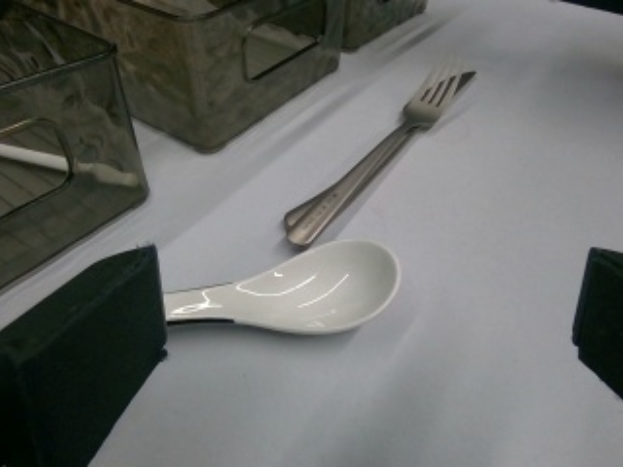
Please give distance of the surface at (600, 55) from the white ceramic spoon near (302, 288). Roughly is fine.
The distance is about 0.39 metres.
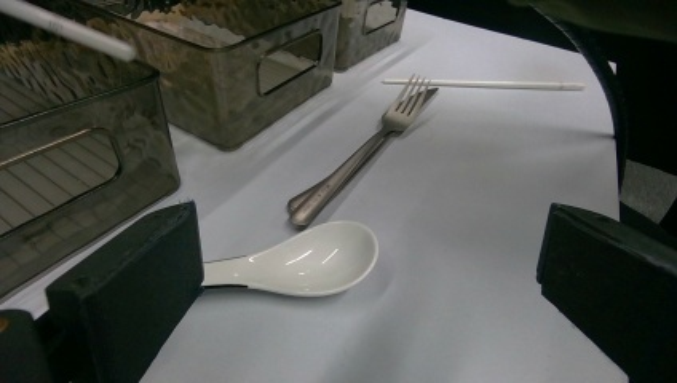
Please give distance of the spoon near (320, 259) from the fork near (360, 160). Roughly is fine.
The distance is about 0.09 metres.
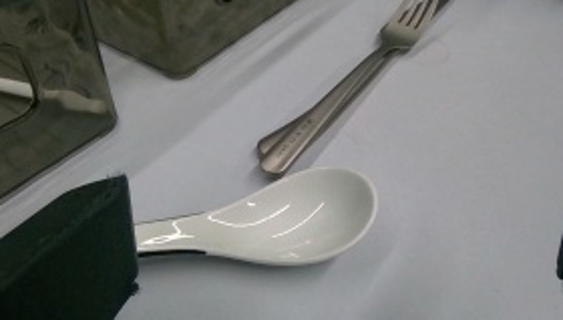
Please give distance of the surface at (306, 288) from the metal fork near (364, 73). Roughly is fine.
The distance is about 0.14 metres.
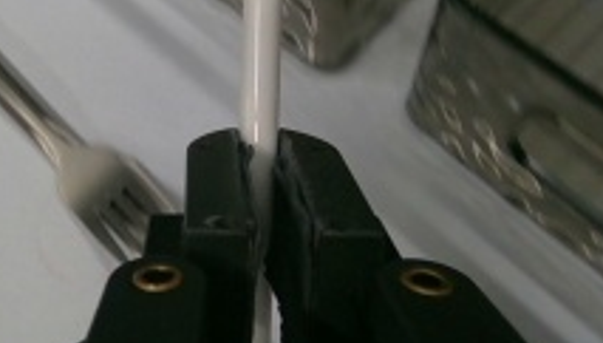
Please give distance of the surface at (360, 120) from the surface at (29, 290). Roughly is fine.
The distance is about 0.13 metres.
